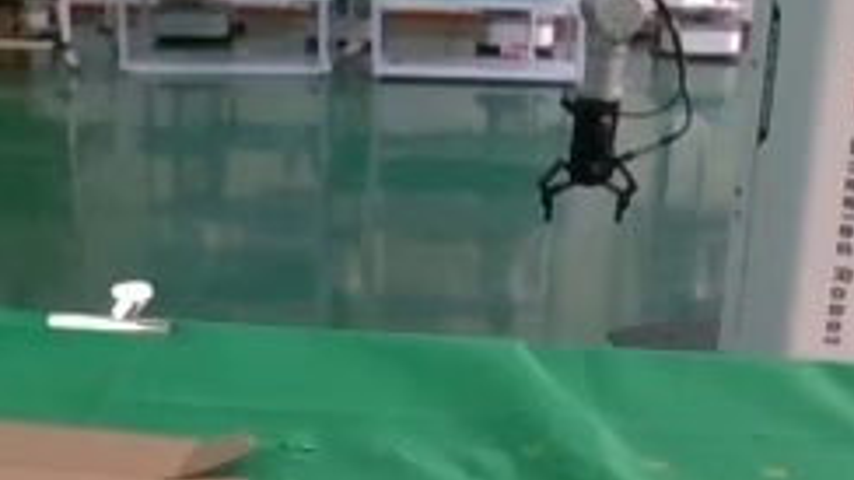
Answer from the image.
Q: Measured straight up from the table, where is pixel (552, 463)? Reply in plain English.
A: It's 0.0 centimeters up.
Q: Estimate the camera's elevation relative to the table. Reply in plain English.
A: It's 26.6 centimeters up.
